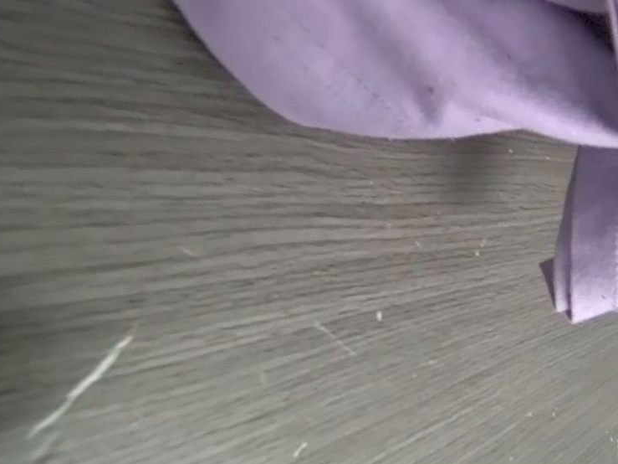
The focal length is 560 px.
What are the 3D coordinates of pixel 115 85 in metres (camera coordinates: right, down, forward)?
(-0.038, -0.029, 0.129)

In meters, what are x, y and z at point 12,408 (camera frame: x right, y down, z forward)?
(-0.052, 0.030, 0.123)

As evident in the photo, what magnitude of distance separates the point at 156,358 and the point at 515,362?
0.160 metres

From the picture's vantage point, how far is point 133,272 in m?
0.134

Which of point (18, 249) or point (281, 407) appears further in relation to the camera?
point (281, 407)

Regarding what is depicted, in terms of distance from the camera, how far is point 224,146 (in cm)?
14.5

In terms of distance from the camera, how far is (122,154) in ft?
0.430

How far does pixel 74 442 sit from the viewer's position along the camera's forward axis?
0.427 ft

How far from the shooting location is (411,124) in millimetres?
125

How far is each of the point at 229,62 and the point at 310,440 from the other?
0.099m

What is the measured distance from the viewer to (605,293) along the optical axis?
0.517ft

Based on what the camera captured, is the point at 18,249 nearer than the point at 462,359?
Yes

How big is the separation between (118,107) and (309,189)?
5.2cm

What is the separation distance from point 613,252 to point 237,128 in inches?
4.39

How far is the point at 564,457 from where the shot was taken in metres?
0.271

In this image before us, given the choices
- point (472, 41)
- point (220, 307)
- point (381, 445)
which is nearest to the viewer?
point (472, 41)

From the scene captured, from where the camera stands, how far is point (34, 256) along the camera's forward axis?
12.3 cm

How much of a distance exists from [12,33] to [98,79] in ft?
0.050

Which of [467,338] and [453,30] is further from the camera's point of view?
[467,338]

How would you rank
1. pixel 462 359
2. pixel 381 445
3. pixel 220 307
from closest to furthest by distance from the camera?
pixel 220 307, pixel 381 445, pixel 462 359

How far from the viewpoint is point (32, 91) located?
4.75 inches

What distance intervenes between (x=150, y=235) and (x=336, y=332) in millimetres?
61

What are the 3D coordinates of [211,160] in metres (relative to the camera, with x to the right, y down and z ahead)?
(-0.021, -0.016, 0.143)
